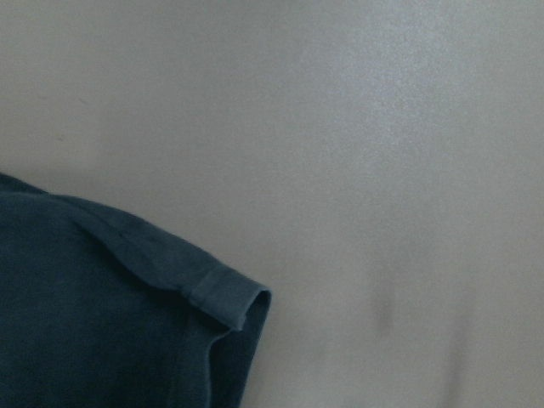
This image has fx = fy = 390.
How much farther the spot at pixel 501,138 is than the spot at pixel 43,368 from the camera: 3.1 centimetres.
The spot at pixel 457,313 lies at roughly 19.2 centimetres from the camera.
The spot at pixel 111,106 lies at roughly 19.2 centimetres from the camera.
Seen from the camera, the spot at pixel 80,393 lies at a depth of 17.1 centimetres.
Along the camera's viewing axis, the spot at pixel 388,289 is 19.1 centimetres out.
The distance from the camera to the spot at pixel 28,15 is 19.3 centimetres.
